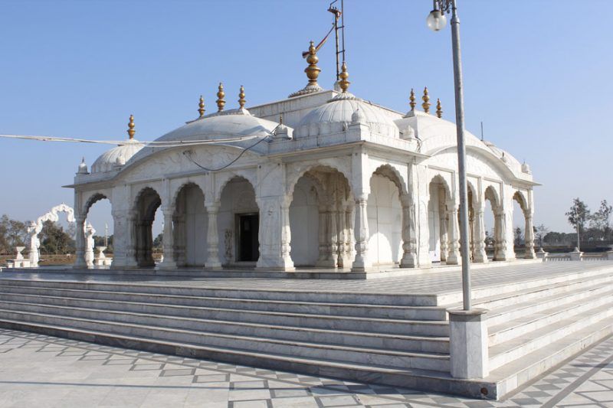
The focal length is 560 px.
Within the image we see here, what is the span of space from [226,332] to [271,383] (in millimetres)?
2262

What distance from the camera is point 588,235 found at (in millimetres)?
64625

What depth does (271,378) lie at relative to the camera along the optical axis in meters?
6.96

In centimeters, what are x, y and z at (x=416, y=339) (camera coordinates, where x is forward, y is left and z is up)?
(689, -136, -168)

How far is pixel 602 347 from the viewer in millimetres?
8562

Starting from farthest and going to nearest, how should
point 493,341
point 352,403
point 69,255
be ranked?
point 69,255 > point 493,341 > point 352,403

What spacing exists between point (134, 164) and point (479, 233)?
11.7 m

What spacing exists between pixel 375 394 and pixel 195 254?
13728 mm

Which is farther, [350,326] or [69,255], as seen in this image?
[69,255]

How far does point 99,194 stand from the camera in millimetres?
20234

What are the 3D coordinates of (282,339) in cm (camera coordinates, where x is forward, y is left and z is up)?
(808, 35, -197)

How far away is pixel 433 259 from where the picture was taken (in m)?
19.4

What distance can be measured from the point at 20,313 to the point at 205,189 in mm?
5938

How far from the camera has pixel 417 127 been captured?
16.8 m

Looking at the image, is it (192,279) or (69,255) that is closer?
(192,279)

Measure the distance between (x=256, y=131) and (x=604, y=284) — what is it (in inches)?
393

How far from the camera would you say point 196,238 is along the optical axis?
19.0 metres

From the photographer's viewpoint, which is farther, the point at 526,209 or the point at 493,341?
the point at 526,209

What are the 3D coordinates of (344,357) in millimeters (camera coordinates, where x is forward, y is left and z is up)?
(7164, -488, -1982)

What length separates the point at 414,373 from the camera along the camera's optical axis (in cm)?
639

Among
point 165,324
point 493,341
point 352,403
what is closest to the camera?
point 352,403

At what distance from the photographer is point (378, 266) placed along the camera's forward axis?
51.6 feet

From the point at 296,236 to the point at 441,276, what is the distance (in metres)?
5.50
